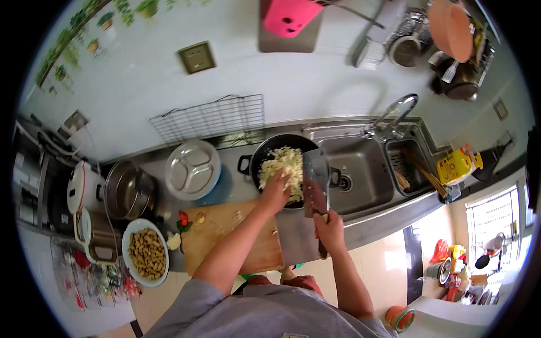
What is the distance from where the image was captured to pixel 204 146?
0.579 meters

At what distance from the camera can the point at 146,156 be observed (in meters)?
0.660

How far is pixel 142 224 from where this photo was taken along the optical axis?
0.501 metres

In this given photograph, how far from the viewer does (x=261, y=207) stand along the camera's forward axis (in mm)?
445

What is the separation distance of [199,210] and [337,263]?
49.8cm

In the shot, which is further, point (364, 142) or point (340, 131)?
point (364, 142)

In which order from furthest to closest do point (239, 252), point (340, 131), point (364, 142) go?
point (364, 142)
point (340, 131)
point (239, 252)

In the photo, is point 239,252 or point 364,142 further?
point 364,142

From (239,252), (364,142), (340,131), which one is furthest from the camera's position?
(364,142)

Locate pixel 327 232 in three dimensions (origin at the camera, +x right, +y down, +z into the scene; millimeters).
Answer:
(126, 150, 388)

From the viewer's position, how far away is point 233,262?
330mm

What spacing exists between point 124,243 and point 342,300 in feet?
2.673

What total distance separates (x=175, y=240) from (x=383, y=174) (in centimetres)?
99.1

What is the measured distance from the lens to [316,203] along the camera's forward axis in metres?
0.463

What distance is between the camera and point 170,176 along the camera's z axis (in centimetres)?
54.8

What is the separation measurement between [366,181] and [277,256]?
60.9 centimetres

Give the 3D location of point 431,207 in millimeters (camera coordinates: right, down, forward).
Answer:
(814, 193, 614)

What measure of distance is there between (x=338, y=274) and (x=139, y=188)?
65.4 cm

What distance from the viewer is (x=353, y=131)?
2.433 ft

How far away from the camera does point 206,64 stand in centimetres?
35.3

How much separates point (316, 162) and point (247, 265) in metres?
0.423

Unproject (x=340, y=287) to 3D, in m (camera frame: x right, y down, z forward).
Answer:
(0.162, 0.296, 0.341)
